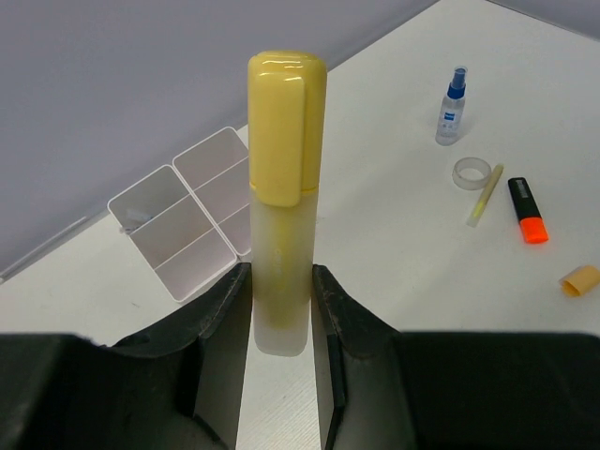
- Which way, left or right, should the yellow marker at column 286, row 80 be dragged across the image to reach the orange marker at column 534, row 232?
- Right
- Seen from the camera, does the tape roll at column 465, row 182 have to move closer or farther to get over to the yellow marker at column 286, row 80?
- Closer
- Compared with the tape roll at column 465, row 182, is the yellow marker at column 286, row 80 further right or left in the photo?
- Left
- The orange marker at column 534, row 232 is the goal; which way does the yellow marker at column 286, row 80 move relative to the camera: farther or closer?
- Farther
- For the tape roll at column 465, row 182 to reach the blue-capped bottle at column 453, row 103, which vertical direction in the image does it need to move?
- Up
- Seen from the camera, does the yellow marker at column 286, row 80 have to move closer or farther to get over to the blue-capped bottle at column 453, row 103?
- Farther
- Is the yellow marker at column 286, row 80 more than 0.9 centimetres in width? Yes or no?
- Yes
- To get to the blue-capped bottle at column 453, row 103, must the yellow marker at column 286, row 80 move right or left in the picture?
- Right
